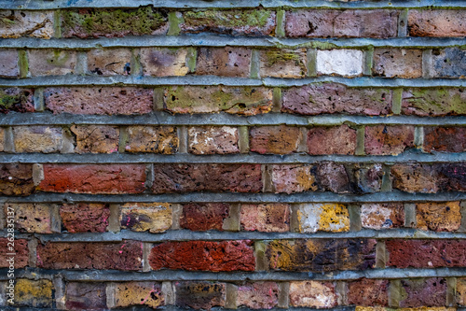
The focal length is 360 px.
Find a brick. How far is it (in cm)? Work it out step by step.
Location: (341, 23)
Edges: (285, 22), (396, 23)
Size in the image = √((396 - 285)² + (23 - 22)²) = 111 px
Actual size ≈ 22.0 cm
Distance = focal length × actual size / size in the image = 360 × 22.0 / 111 = 71.4 cm
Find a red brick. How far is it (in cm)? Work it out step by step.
Location: (207, 177)
Edges: (154, 177), (261, 177)
Size in the image = 261 - 154 = 107 px
Actual size ≈ 21.5 cm
Distance = focal length × actual size / size in the image = 360 × 21.5 / 107 = 72.3 cm
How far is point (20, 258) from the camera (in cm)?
72.7
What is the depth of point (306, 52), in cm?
71.4
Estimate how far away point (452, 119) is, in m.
0.722
